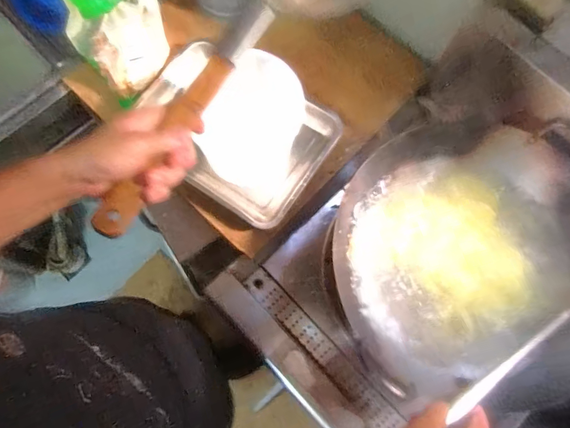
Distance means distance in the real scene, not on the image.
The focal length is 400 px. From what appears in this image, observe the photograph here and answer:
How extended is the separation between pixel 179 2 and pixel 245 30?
596 mm

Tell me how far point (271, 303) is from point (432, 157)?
43.2 cm

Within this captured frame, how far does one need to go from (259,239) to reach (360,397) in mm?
378

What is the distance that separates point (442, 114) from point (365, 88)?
217 mm

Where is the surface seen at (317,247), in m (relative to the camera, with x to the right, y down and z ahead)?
(0.071, 0.076, 0.866)

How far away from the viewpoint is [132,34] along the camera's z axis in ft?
2.444

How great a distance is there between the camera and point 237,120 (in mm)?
764

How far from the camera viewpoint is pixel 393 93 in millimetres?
915

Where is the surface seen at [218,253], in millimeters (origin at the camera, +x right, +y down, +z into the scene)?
(-141, 83, 824)

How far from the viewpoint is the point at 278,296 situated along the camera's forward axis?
824 mm

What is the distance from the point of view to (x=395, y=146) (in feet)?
2.529

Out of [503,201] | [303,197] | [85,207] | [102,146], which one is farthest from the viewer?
[85,207]

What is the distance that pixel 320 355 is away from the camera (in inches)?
31.84

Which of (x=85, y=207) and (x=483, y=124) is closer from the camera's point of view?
(x=483, y=124)

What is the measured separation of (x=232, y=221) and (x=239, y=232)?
0.028 metres

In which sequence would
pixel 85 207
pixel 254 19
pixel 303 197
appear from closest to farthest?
pixel 254 19 < pixel 303 197 < pixel 85 207

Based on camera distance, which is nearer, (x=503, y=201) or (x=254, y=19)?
(x=254, y=19)

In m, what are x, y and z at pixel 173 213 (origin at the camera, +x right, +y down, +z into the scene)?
(-0.237, 0.000, 0.832)

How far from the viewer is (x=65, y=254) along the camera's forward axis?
1.455m

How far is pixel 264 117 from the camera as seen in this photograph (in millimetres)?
766

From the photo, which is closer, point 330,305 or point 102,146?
point 102,146

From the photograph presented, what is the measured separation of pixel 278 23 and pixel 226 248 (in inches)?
19.81

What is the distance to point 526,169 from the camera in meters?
0.721
